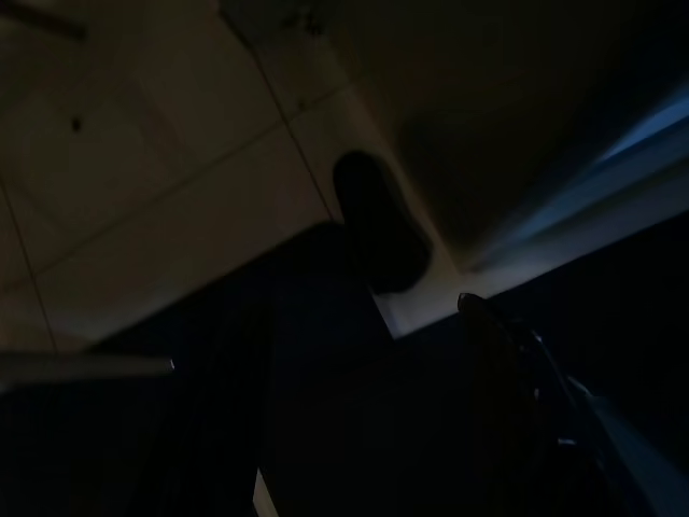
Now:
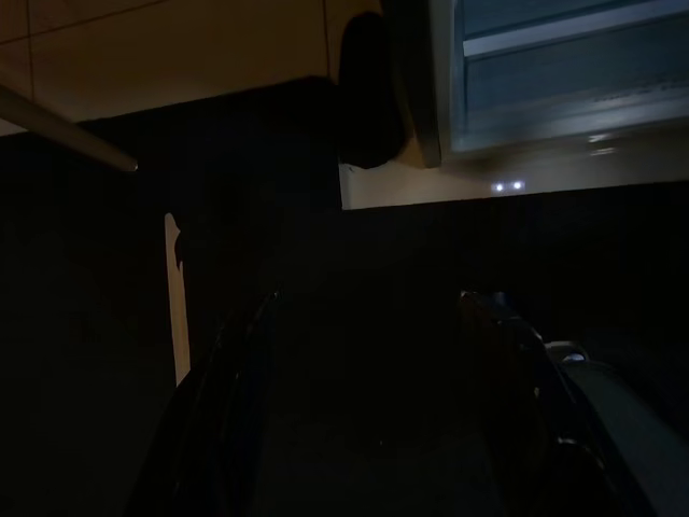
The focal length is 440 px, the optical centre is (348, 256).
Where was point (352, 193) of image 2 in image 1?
[397, 319]
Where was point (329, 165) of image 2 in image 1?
[365, 300]
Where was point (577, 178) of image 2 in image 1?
[611, 231]
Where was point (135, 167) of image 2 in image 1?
[171, 367]
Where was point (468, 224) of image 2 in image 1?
[525, 312]
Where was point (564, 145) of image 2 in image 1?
[585, 206]
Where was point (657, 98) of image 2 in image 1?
[665, 145]
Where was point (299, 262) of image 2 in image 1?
[371, 407]
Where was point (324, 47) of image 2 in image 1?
[318, 193]
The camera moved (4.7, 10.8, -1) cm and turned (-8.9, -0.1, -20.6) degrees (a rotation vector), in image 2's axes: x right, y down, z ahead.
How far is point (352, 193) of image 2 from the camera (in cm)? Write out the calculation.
Same point in image 1: (397, 319)
Lens distortion: small
With the camera's turn undone = (397, 319) rotated by (8.9, 0.1, 20.6) degrees = (384, 265)
Parallax in y = 265 − 193 = 72 px
Pixels from centre = 265 − 256 = 9 px
Depth = (focal length × move down − pixels from centre × move ahead) / parallax = (440 × 10.8 − 9 × (-1)) / 72 = (4752 − (-9)) / 72 = 4761 / 72 = 66.1 cm
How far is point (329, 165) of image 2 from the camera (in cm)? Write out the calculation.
Same point in image 1: (365, 300)
Lens distortion: small
With the camera's turn undone = (365, 300) rotated by (8.9, 0.1, 20.6) degrees = (361, 236)
Parallax in y = 236 − 165 = 71 px
Pixels from centre = 236 − 256 = -20 px
Depth = (focal length × move down − pixels from centre × move ahead) / parallax = (440 × 10.8 − (-20) × (-1)) / 71 = (4752 − 20) / 71 = 4732 / 71 = 66.6 cm
